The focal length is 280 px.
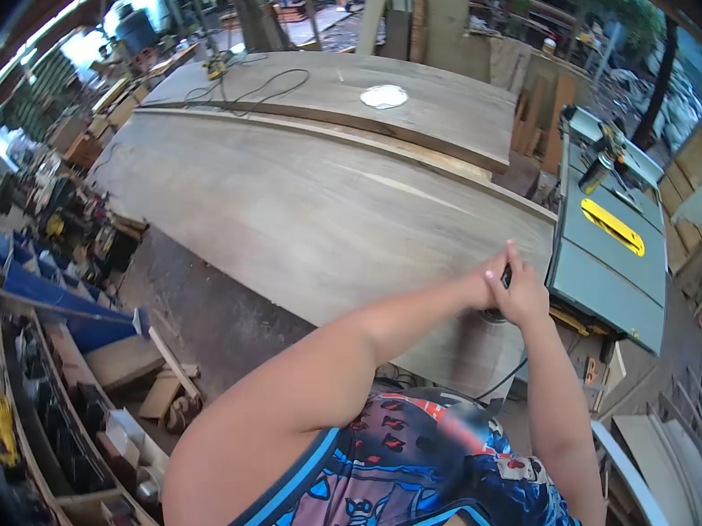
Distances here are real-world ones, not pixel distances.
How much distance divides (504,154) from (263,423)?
0.919m

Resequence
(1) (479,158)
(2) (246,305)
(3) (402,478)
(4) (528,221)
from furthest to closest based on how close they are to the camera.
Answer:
(2) (246,305)
(1) (479,158)
(4) (528,221)
(3) (402,478)

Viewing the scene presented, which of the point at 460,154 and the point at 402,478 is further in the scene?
the point at 460,154

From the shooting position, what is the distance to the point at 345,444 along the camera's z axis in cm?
18.0

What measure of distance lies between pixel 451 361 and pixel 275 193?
2.137 ft

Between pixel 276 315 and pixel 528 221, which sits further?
pixel 276 315

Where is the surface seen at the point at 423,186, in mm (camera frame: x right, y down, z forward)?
(202, -218, 745)

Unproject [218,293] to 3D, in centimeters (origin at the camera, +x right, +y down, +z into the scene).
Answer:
(-84.9, 19.1, 162.8)

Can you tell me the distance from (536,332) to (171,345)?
195.1 cm

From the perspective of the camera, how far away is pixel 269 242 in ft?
2.377

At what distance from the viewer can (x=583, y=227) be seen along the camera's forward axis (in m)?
0.640

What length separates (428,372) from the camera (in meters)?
0.554

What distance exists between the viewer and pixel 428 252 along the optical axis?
64.9cm

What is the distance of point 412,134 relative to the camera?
0.813 m

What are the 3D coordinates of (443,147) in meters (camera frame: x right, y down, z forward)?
(0.284, -0.363, 0.781)

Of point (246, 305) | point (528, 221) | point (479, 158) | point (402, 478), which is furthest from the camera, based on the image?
point (246, 305)

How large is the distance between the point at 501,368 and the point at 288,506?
578 millimetres

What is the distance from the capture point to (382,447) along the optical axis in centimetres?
18.3

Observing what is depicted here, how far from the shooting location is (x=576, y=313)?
0.742 metres

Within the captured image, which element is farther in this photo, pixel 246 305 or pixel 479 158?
pixel 246 305

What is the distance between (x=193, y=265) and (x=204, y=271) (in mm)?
140

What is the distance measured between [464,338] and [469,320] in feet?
0.140

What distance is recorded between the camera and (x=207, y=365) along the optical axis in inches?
56.80
